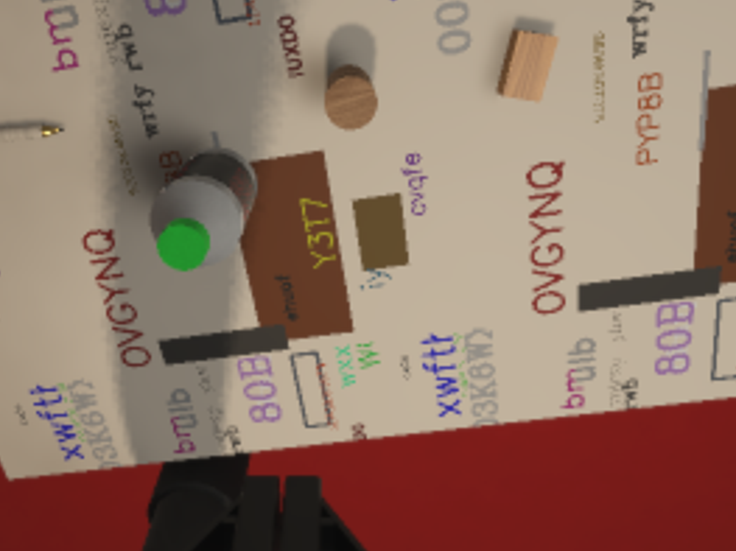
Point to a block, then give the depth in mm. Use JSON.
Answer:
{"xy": [527, 65], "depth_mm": 435}

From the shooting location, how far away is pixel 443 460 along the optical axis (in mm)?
1414

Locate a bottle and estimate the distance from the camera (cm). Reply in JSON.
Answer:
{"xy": [202, 208], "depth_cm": 37.8}

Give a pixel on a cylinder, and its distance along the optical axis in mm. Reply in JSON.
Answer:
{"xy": [351, 96], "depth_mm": 393}

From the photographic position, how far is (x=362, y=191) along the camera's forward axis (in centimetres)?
48.8

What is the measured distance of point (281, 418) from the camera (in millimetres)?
581

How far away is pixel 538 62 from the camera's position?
0.434 meters

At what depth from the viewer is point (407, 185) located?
48.8 cm

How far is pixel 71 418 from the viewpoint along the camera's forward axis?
1.874ft

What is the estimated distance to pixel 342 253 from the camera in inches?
20.12

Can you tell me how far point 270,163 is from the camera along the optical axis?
47.4 cm
